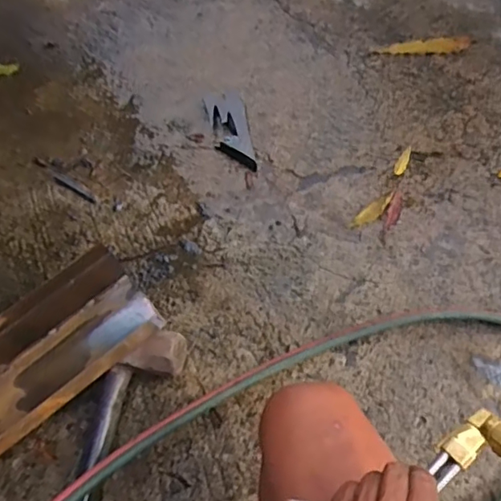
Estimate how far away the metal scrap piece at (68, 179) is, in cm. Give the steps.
Edges: (33, 159), (96, 201)
True span ≈ 13.2 cm
Apparent span = √((96 − 33)² + (201 − 159)²) = 76 px
Focal length ≈ 540 px
Distance = focal length × true span ÷ apparent span = 540 × 13.2 ÷ 76 = 93.8 cm
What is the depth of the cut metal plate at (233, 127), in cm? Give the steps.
Edges: (234, 92), (252, 171)
True span ≈ 14.4 cm
Apparent span = √((252 − 234)² + (171 − 92)²) = 81 px
Distance = focal length × true span ÷ apparent span = 540 × 14.4 ÷ 81 = 96.0 cm
